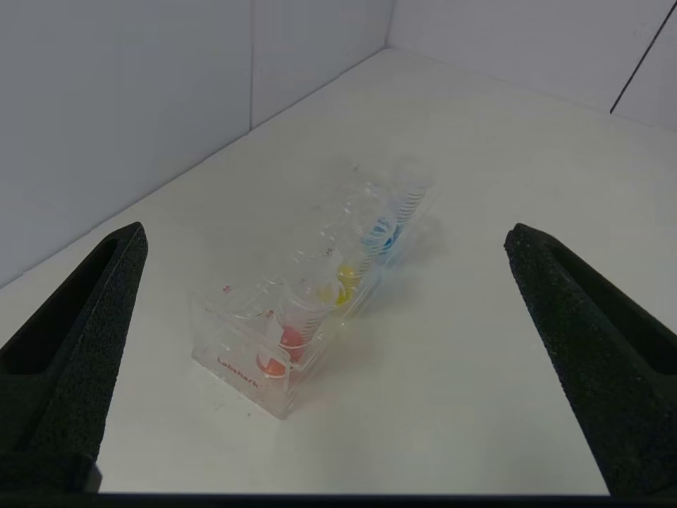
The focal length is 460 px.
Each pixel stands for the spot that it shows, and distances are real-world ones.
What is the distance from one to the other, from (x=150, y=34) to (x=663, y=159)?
2.200 ft

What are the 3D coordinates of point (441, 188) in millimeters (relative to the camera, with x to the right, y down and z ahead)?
(118, -76, 546)

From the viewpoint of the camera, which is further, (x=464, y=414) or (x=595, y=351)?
(x=464, y=414)

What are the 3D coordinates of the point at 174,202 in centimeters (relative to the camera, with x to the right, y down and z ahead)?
(-17.4, -5.5, 46.6)

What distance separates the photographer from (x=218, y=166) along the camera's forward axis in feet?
1.699

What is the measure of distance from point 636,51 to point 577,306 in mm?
765

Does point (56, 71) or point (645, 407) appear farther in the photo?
point (56, 71)

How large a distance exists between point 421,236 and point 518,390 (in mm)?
176

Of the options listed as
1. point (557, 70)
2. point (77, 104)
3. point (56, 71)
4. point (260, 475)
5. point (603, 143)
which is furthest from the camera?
point (557, 70)

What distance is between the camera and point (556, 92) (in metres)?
0.771

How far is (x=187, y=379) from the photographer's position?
0.332 meters

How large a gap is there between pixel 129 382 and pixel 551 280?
310 mm

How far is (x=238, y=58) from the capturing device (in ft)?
1.658

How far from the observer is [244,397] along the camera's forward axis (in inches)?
12.99

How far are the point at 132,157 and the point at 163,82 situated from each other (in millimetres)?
79

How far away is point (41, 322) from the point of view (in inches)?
3.05

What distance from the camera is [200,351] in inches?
13.18

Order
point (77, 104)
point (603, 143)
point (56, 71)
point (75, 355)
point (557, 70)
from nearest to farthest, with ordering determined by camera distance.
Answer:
point (75, 355) → point (56, 71) → point (77, 104) → point (603, 143) → point (557, 70)

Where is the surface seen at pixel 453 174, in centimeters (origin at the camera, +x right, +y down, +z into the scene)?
(13.8, -9.7, 57.1)

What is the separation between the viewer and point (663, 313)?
1.484 ft

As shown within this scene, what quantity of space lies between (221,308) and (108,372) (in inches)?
8.23

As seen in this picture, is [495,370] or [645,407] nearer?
[645,407]

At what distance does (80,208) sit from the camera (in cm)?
40.1
